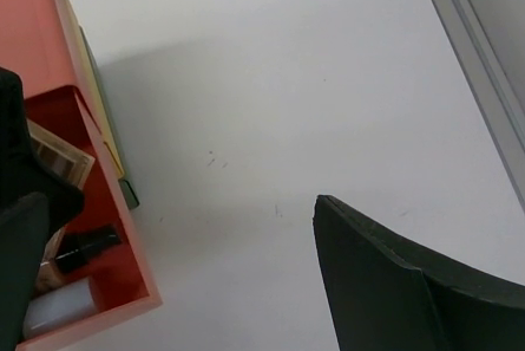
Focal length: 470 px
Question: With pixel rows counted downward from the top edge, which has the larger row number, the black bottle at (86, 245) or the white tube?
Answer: The white tube

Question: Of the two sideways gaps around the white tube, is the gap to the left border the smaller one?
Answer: Yes

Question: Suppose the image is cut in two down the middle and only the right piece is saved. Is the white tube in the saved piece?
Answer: No

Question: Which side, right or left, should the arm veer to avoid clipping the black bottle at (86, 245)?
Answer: Right

